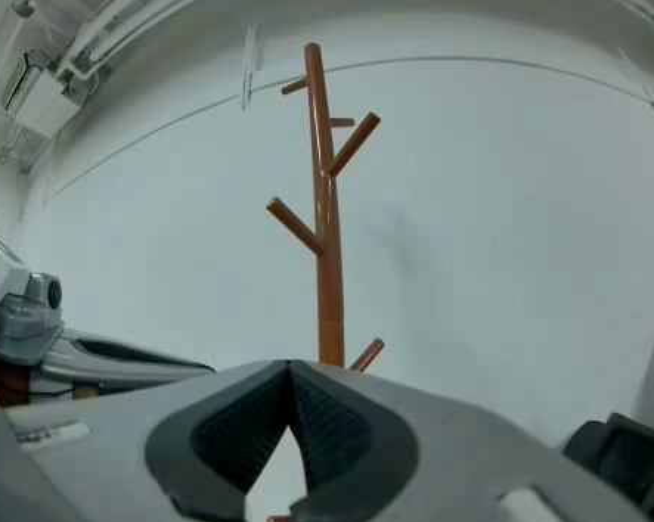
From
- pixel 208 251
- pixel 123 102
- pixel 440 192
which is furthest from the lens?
pixel 123 102

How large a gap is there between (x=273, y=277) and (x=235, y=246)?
17.5 cm

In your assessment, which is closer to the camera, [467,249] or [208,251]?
[467,249]

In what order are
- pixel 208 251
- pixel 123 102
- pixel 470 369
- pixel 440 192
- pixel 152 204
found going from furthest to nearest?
pixel 123 102, pixel 152 204, pixel 208 251, pixel 440 192, pixel 470 369

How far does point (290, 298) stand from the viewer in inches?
25.15

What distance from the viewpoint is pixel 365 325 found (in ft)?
1.95

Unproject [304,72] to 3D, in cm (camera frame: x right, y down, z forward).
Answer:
(-6.5, -77.8, 74.6)

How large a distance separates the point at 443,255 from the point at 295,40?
1.18 meters

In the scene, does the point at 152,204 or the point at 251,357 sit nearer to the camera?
the point at 251,357

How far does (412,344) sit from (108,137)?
2.10 m

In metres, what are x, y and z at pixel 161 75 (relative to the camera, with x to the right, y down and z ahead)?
(-1.086, -1.280, 0.972)

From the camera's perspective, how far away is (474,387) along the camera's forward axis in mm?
521

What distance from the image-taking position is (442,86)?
645 mm

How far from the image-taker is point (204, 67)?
889 millimetres

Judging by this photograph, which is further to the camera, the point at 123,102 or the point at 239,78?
the point at 123,102

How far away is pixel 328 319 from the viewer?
255mm

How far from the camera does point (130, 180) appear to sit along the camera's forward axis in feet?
2.78

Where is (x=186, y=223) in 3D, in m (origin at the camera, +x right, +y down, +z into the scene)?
(-0.534, -0.142, 0.740)

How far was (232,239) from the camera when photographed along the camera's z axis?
695 millimetres

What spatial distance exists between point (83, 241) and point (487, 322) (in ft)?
6.39

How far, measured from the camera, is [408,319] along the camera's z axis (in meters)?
0.58

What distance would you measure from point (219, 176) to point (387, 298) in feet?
2.36

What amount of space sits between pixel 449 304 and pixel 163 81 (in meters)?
1.92
